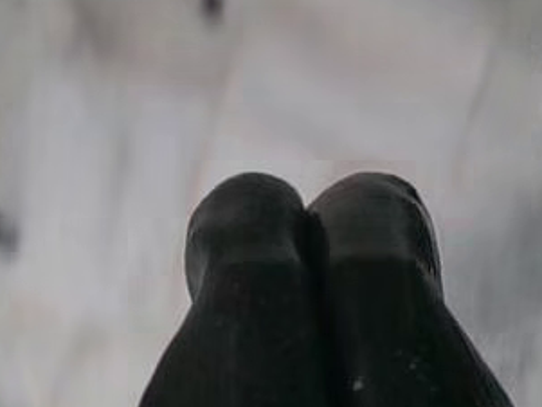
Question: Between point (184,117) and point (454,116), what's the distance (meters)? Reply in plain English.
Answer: In the real scene, point (184,117) and point (454,116) are separated by 0.293 m, point to point.

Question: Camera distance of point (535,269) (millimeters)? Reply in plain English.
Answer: From the lens, point (535,269) is about 663 mm away.

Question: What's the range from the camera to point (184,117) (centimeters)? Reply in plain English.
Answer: Point (184,117) appears at a camera distance of 80.5 cm.

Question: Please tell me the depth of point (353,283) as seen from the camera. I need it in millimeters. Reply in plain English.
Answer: In camera coordinates, point (353,283) has a depth of 69 mm.

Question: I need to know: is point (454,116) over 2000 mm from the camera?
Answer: no

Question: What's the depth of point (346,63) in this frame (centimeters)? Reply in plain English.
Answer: From the viewpoint of this photo, point (346,63) is 78.2 cm away.

